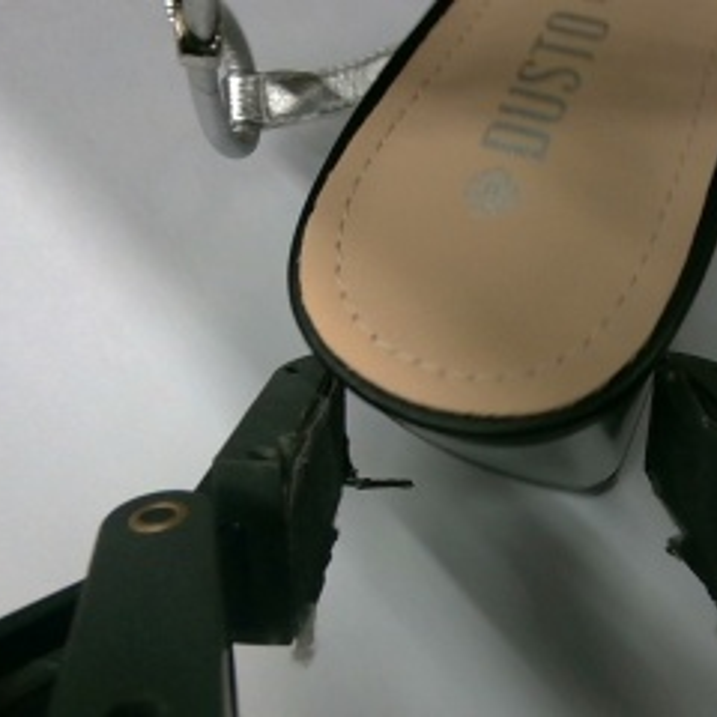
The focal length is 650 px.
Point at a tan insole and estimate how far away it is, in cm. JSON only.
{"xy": [497, 240], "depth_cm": 9.7}
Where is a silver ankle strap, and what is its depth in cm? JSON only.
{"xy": [249, 100], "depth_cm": 14.1}
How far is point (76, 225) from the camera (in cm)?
15.6
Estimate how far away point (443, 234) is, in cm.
9.9
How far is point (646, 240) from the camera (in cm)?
9.3
